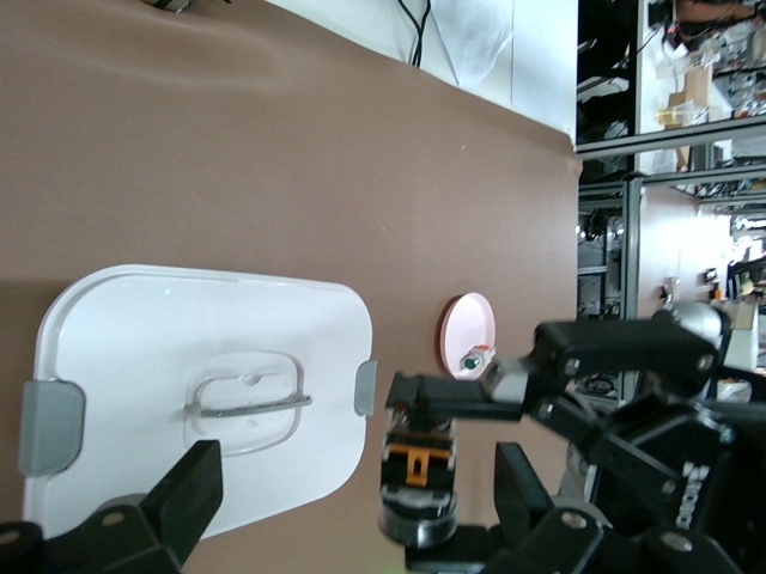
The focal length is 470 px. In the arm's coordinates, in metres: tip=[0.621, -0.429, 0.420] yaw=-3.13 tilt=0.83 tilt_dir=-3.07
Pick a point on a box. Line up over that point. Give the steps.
Box: at (143, 346)
Going straight down, the gripper lands at: (111, 370)
Error right in the image ≈ 0.023 m
Error up in the image ≈ 0.015 m
Image right, in the arm's axes = (cos(yaw), sin(yaw)) = (cos(-3.13), sin(-3.13)) = (-1.000, -0.012)
Image up, in the arm's axes = (-sin(yaw), cos(yaw)) = (0.012, -1.000)
Move = error right · image right + error up · image up = 0.023 · (-1.000, -0.012) + 0.015 · (0.012, -1.000) = (-0.023, -0.015) m
New position = tip + move = (0.621, -0.429) + (-0.023, -0.015) = (0.598, -0.444) m
Distance to move = √((-0.023)² + (-0.015)²) = 0.027 m
Lined up already (within 0.02 m)? 0.027 ≥ 0.02, so no
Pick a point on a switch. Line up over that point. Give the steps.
Switch: at (419, 460)
Going straight down, the gripper lands at: (111, 370)
Error right in the image ≈ 0.099 m
Error up in the image ≈ -0.044 m
Image right, in the arm's axes = (cos(yaw), sin(yaw)) = (cos(-3.13), sin(-3.13)) = (-1.000, -0.012)
Image up, in the arm's axes = (-sin(yaw), cos(yaw)) = (0.012, -1.000)
Move = error right · image right + error up · image up = 0.099 · (-1.000, -0.012) + (-0.044) · (0.012, -1.000) = (-0.100, 0.043) m
New position = tip + move = (0.621, -0.429) + (-0.100, 0.043) = (0.521, -0.386) m
Distance to move = √((-0.100)² + 0.043²) = 0.109 m
Lined up already (within 0.02 m)? 0.109 ≥ 0.02, so no
